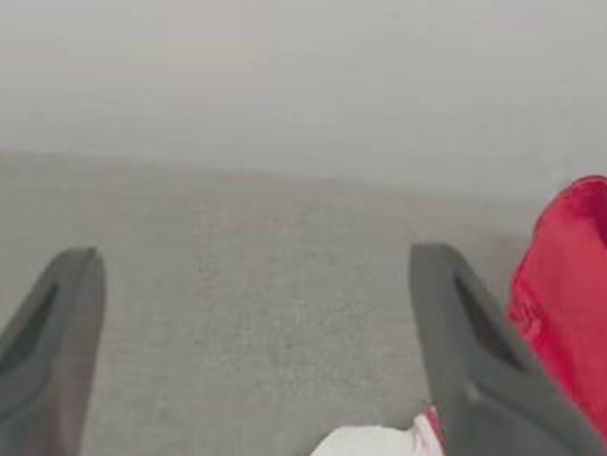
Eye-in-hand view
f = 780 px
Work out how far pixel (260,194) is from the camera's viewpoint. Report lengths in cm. Pixel (260,194) sits about 43.1 centimeters away.
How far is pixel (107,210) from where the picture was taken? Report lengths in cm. Its depth is about 40.6 centimeters.
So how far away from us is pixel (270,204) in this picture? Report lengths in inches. Depth: 16.7 inches.
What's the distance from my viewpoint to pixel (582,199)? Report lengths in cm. Estimated at 37.9 centimeters.
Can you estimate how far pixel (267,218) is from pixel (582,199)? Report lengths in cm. Just about 15.7 centimeters.
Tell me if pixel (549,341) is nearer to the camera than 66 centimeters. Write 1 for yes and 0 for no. 1
